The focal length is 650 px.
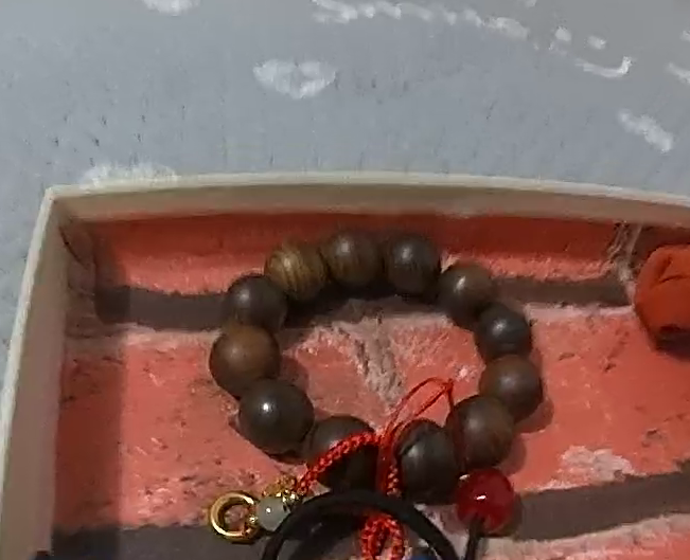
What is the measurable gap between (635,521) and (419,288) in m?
0.098

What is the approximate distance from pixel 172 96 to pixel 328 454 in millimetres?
213

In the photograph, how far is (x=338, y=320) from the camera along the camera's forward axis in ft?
0.669

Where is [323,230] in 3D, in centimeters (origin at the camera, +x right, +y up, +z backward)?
(-0.7, 1.6, -21.0)

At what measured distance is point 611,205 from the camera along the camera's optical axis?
0.756 ft

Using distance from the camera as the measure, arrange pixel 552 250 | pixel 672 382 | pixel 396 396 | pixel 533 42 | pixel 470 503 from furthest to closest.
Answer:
pixel 533 42
pixel 552 250
pixel 672 382
pixel 396 396
pixel 470 503

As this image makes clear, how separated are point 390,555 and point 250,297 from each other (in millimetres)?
80

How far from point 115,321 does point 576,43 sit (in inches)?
15.54

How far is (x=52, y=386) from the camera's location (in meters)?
0.161

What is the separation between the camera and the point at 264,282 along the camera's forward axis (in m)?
0.187

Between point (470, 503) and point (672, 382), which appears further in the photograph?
point (672, 382)

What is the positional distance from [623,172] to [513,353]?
170 mm

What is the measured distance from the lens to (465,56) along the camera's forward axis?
37.5cm

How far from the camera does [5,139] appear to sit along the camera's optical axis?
26.0 centimetres

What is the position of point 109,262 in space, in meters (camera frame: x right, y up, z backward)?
(-0.074, 0.007, -0.200)

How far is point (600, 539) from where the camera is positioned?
164mm

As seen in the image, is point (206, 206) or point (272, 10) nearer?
point (206, 206)

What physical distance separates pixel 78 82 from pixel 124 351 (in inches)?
7.28

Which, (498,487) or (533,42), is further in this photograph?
(533,42)

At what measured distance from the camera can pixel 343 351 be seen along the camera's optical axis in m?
0.195

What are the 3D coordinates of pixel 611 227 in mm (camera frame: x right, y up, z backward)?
(102, 23, -237)

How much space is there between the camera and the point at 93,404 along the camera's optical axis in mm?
169

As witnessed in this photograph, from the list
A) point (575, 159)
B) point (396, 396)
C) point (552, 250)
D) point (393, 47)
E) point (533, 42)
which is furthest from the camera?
point (533, 42)
